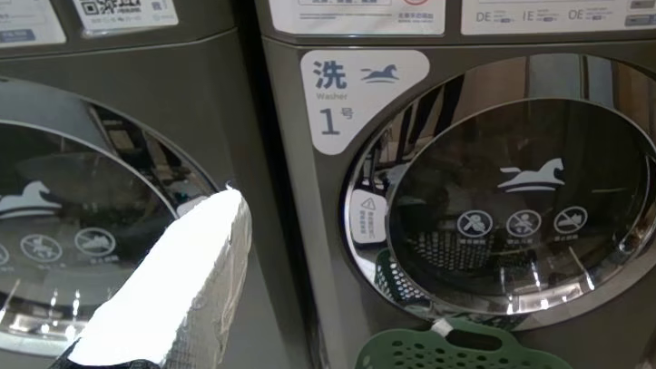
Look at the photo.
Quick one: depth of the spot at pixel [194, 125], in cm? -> Depth: 80.0 cm.
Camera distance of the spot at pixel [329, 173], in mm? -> Close to 820 mm.
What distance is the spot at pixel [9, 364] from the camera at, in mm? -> Maybe 1110 mm.
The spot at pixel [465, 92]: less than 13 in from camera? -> No
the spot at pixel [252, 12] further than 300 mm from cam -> Yes
